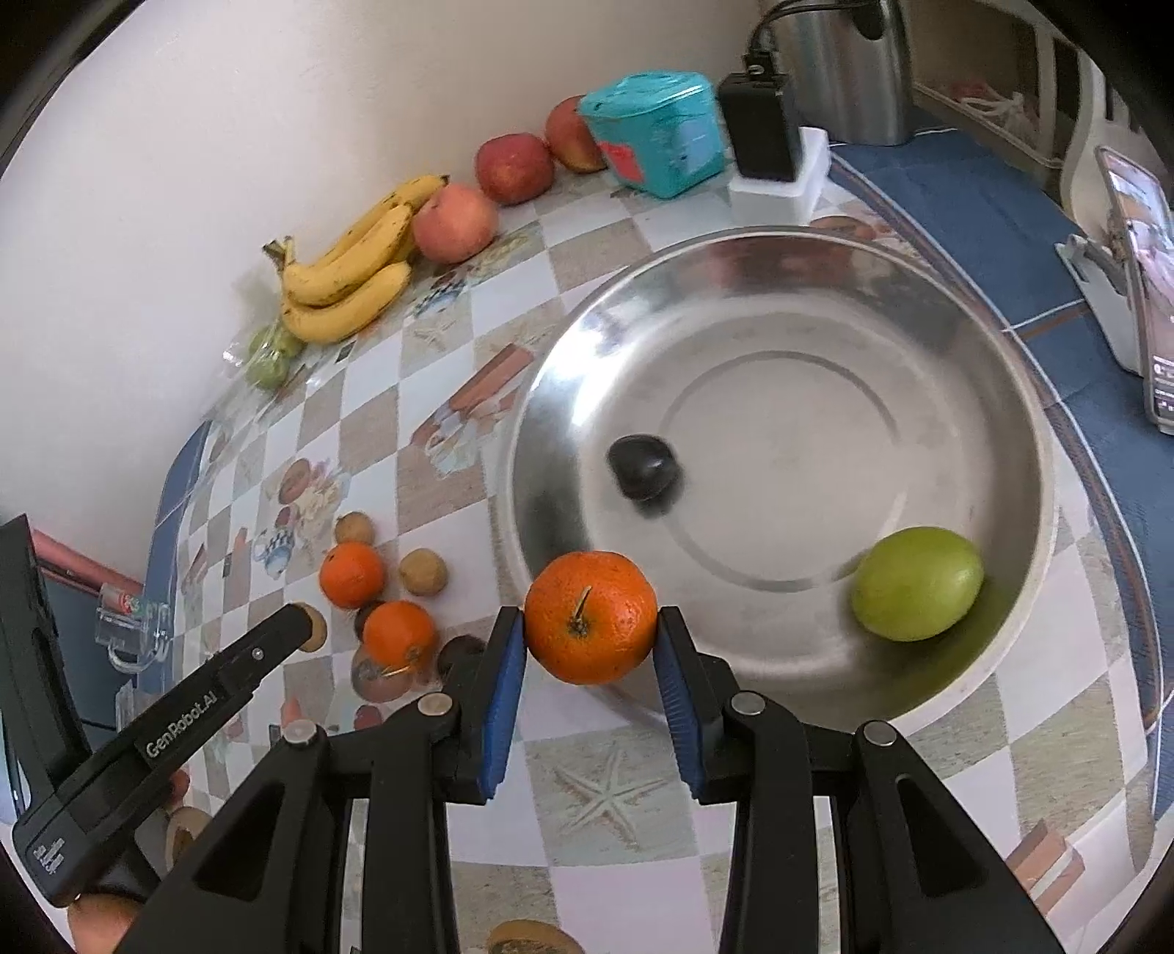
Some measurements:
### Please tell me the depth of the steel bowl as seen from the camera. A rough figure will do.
20 centimeters

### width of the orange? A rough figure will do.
3 centimeters

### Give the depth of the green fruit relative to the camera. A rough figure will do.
11 centimeters

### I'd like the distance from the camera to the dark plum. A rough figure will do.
18 centimeters

